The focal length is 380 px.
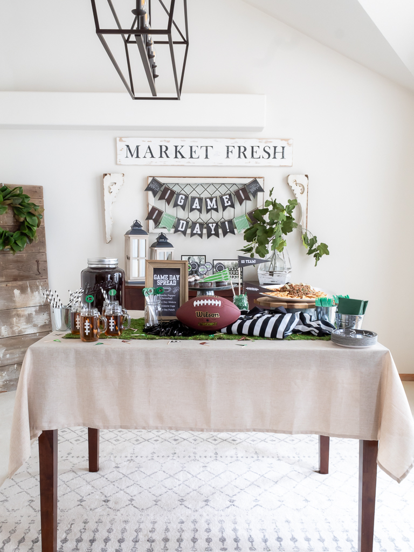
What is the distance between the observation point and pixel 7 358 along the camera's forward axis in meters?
3.29

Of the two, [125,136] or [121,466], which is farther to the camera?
[125,136]

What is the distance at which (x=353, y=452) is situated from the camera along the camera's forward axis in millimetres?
2328

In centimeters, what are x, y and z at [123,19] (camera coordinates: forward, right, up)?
(355, -78, 239)

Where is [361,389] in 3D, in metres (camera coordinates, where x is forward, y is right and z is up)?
(1.35, 0.55, -0.40)

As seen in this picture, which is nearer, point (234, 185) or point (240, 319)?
point (240, 319)

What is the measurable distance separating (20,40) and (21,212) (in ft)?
5.45

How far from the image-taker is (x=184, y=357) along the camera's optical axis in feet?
4.53

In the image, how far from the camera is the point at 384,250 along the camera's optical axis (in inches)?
141

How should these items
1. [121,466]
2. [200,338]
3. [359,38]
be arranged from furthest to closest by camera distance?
1. [359,38]
2. [121,466]
3. [200,338]

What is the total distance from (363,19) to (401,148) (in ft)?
3.93

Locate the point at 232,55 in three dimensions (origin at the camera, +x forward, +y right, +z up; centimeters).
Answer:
(350, 23, 202)

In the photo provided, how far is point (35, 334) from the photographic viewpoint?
11.1ft

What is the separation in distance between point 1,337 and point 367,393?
302cm

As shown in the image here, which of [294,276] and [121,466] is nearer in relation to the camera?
[121,466]

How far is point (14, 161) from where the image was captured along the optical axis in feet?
11.7

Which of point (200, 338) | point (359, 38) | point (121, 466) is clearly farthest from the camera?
point (359, 38)

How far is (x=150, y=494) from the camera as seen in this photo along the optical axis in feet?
6.17

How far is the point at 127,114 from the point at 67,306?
2422 millimetres

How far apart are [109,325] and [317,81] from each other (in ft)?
10.3

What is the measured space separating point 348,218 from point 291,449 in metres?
2.19

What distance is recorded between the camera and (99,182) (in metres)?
3.59

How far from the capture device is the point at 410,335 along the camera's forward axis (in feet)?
11.9
